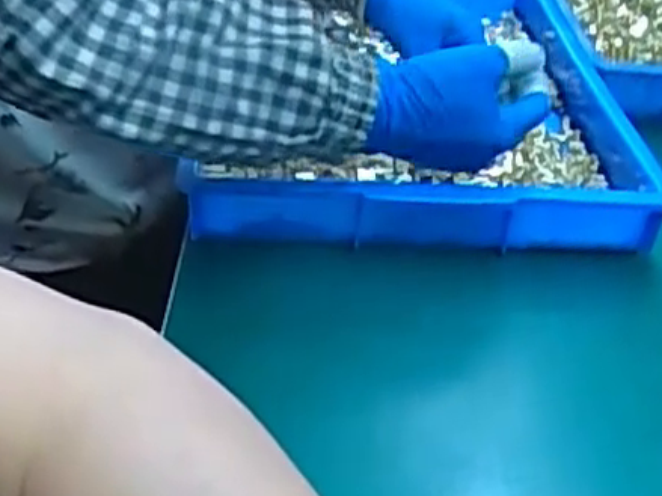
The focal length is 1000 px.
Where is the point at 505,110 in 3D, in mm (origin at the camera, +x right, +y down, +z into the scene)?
(99, -77, 567)

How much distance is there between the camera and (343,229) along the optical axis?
58.9 centimetres

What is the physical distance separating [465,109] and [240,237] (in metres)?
0.152

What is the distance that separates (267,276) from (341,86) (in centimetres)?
14.3

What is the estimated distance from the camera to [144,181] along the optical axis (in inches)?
26.94

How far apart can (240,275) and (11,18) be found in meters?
0.220

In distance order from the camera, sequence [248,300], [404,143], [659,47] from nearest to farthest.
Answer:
[404,143] → [248,300] → [659,47]

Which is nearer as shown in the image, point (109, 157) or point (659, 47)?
point (109, 157)

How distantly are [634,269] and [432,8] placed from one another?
0.986ft

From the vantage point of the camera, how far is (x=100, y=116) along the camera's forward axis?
0.462 m

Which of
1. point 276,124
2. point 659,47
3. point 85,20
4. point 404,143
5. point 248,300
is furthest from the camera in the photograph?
point 659,47

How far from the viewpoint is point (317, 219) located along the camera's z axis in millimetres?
587

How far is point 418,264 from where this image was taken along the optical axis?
0.608 m

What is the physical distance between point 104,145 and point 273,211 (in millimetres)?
129

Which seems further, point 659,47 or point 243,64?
point 659,47

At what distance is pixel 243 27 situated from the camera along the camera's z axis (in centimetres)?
50.3

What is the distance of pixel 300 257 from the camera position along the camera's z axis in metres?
0.607

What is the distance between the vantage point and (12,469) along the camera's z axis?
196 mm

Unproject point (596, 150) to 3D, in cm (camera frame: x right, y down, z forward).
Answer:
(18.7, -6.9, 70.0)

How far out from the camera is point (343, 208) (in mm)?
580

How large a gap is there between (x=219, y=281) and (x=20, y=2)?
22.0 centimetres

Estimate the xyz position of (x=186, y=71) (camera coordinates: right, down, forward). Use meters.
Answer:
(-0.066, -0.081, 0.482)

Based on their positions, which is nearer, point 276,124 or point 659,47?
point 276,124
